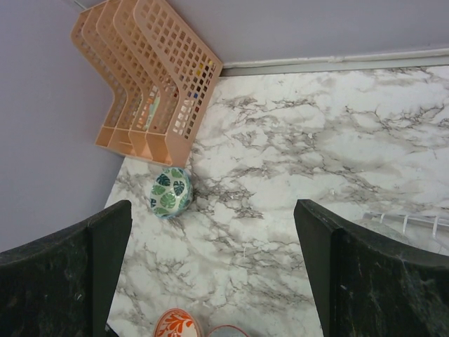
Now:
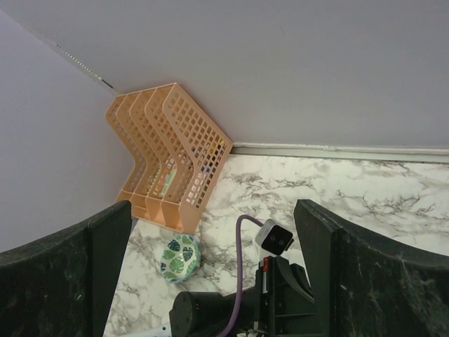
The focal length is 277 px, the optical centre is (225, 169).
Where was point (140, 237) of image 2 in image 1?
[128, 175]
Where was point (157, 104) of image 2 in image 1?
[128, 15]
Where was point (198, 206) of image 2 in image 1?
[187, 136]
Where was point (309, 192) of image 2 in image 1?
[311, 111]
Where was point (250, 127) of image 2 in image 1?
[242, 40]
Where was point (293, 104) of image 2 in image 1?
[294, 0]
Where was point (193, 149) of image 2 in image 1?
[176, 71]
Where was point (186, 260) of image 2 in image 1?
[177, 194]
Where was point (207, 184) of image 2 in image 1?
[195, 112]
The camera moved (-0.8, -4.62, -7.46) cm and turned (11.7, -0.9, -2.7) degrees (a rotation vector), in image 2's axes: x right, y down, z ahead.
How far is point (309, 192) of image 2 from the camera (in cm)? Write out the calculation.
Same point in image 1: (311, 111)
Lens distortion: small
Without the rotation = (311, 111) rotated by (-11.7, 0.9, 2.7) degrees = (315, 172)
Parallax in y = 172 - 192 = -20 px
Pixels from centre = 172 - 169 = 3 px
Depth = (focal length * move down - pixels from centre * move ahead) / parallax = (277 * (-4.62) - 3 * (-7.46)) / (-20) = (-1279.74 - (-22.38)) / (-20) = -1257.36 / (-20) = 62.9 cm
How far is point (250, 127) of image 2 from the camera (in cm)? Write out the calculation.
Same point in image 1: (242, 40)
Lens distortion: small
Without the rotation = (242, 40) rotated by (-11.7, 0.9, 2.7) degrees = (249, 104)
Parallax in y = 104 - 127 = -23 px
Pixels from centre = 104 - 169 = -65 px
Depth = (focal length * move down - pixels from centre * move ahead) / parallax = (277 * (-4.62) - (-65) * (-7.46)) / (-23) = (-1279.74 - 484.9) / (-23) = -1764.64 / (-23) = 76.7 cm
